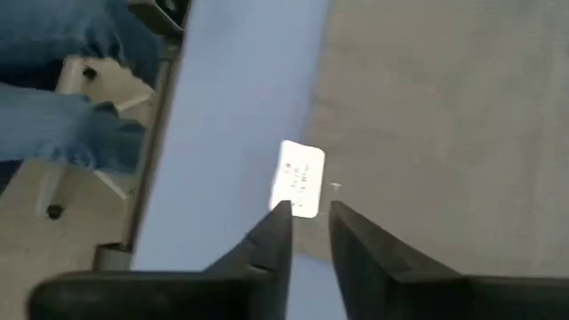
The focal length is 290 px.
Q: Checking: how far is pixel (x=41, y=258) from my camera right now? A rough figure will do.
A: Maybe 108 cm.
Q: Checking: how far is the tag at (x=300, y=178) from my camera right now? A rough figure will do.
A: Maybe 21 cm.
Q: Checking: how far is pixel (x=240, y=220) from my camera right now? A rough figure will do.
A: Maybe 21 cm.
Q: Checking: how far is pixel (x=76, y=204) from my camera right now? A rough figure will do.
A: Maybe 108 cm.
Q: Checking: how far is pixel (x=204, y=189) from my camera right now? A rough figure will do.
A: Maybe 22 cm.
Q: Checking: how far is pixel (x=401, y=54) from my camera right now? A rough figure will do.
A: Maybe 21 cm.
